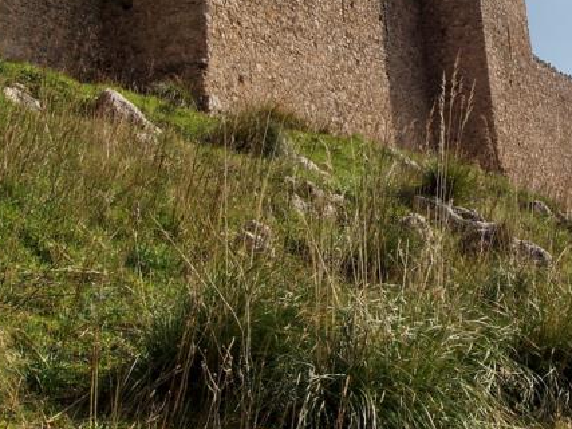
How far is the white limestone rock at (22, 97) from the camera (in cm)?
862.5
